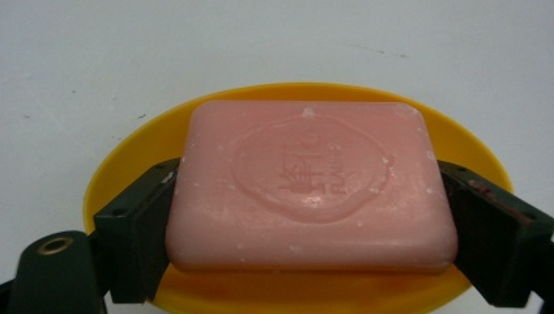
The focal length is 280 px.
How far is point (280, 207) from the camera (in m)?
0.07
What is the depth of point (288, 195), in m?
0.07
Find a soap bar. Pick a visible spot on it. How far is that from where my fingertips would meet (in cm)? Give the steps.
Where the fingertips would meet: pixel (301, 176), depth ≈ 11.4 cm
Soap bar: pixel (310, 189), depth ≈ 6.8 cm
Forward = object depth − fingertip depth = 6.8 − 11.4 = -4.6 cm
Right of the fingertips ≈ -0.2 cm
Down from the fingertips ≈ 0.0 cm
Straight-line distance = √(forward² + right² + down²) = √((-4.6)² + (-0.2)² + 0.0²) = 4.6 cm
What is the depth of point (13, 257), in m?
0.13
